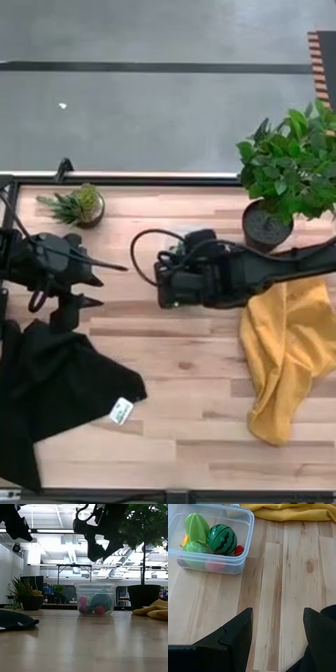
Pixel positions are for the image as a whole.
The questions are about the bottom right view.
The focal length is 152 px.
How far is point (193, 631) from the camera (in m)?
0.27
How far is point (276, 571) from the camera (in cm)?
34.2
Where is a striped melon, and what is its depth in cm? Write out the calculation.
Position in the image: (221, 538)
Edges: (206, 539), (237, 539)
Size in the image = 237 - 206 = 31 px
True size ~ 6.0 cm
Depth = focal length * true size / size in the image = 152 * 6.0 / 31 = 29.4 cm
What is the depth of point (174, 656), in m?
0.04
